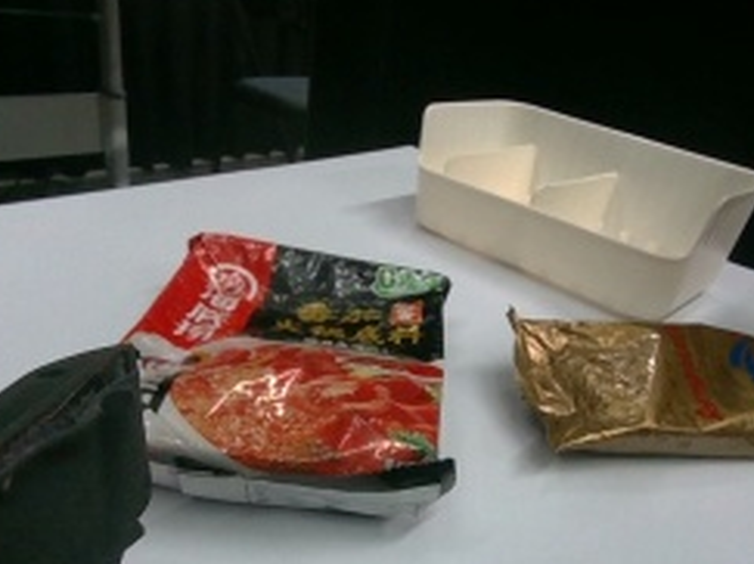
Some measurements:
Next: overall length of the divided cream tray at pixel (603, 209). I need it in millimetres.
close to 235 millimetres

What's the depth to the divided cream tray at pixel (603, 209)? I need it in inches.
It's about 21.4 inches away.

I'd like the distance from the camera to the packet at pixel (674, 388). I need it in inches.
It's roughly 12.8 inches from the lens.

